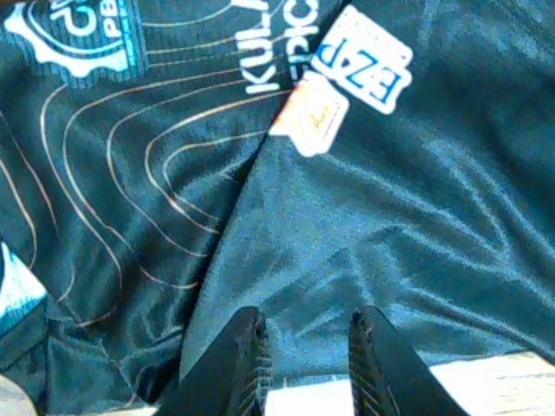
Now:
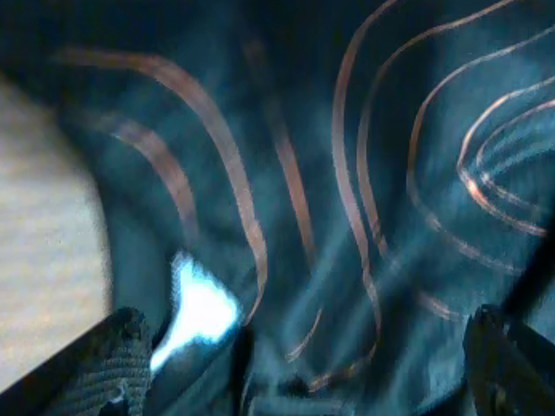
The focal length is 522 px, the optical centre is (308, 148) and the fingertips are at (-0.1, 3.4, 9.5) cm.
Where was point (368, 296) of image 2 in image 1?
[113, 263]
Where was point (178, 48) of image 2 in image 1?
out of view
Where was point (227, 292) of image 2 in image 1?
[19, 258]
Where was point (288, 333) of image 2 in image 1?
[56, 285]
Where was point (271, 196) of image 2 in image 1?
[30, 193]
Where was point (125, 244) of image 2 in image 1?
out of view
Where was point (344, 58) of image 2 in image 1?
[41, 118]
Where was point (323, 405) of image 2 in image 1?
[87, 340]
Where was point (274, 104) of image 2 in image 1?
[15, 141]
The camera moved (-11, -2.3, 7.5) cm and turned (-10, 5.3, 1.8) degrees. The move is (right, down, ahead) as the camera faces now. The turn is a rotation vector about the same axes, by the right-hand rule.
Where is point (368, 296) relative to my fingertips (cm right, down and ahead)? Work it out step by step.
In image 1: (113, 263)
Lens distortion: small
With the camera's turn undone = (113, 263) rotated by (10, -5.3, -1.8) degrees = (64, 180)
Parallax in x = 64 - 368 = -304 px
Pixels from centre = 64 - 308 = -244 px
Depth = (focal length * move right - pixels from centre * move ahead) / parallax = (522 * (-11) - (-244) * 7.5) / (-304) = (-5742 - (-1830)) / (-304) = -3912 / (-304) = 12.9 cm
Right of the camera = (x - centre x) * depth / focal length = (368 - 308) * 12.9 / 522 = 1.5 cm
Down from the camera = (y - centre y) * depth / focal length = (296 - 148) * 12.9 / 522 = 3.7 cm
Offset = (right, down, depth) - fingertips = (1.5, 3.7, 12.9) - (-0.1, 3.4, 9.5) = (1.6, 0.3, 3.4) cm
Would the fingertips close on that exact spot? no
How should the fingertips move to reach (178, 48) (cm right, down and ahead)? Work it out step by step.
In image 1: out of view, so can't triangulate
Estimated depth ~ 8.1 cm
Right of the camera = (x - centre x) * depth / focal length = (178 - 308) * 8.1 / 522 = -2.0 cm
Down from the camera = (y - centre y) * depth / focal length = (48 - 148) * 8.1 / 522 = -1.6 cm
Offset = (right, down, depth) - fingertips = (-2.0, -1.6, 8.1) - (-0.1, 3.4, 9.5) = (-1.9, -5.0, -1.4) cm
Would the fingertips close on that exact spot? no
